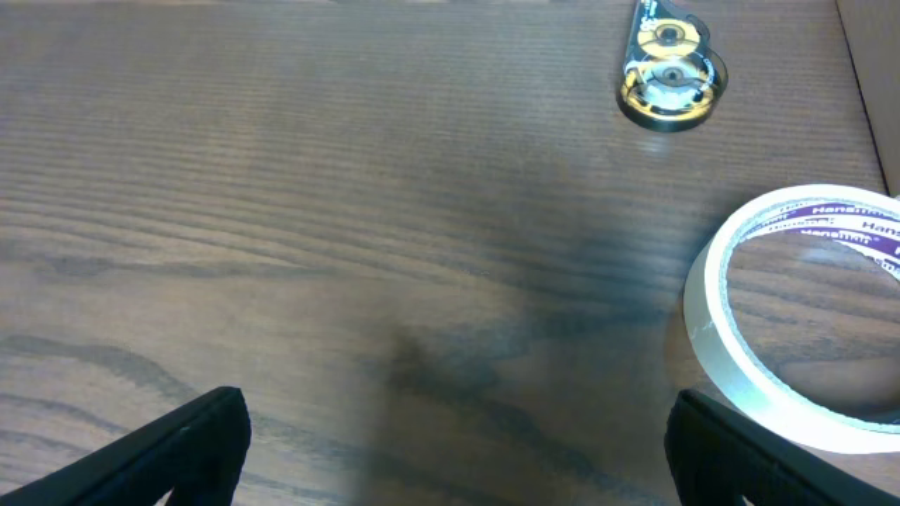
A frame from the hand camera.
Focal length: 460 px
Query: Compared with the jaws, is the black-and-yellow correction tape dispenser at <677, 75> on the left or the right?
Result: Right
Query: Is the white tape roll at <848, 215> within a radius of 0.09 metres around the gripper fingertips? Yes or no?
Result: No
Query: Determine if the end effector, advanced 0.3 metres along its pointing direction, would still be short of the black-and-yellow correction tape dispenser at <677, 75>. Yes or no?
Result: No
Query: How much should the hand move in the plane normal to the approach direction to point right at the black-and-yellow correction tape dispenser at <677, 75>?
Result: Right: 0.104 metres; up: 0.054 metres
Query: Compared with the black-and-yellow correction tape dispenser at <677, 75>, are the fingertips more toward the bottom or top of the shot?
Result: Bottom
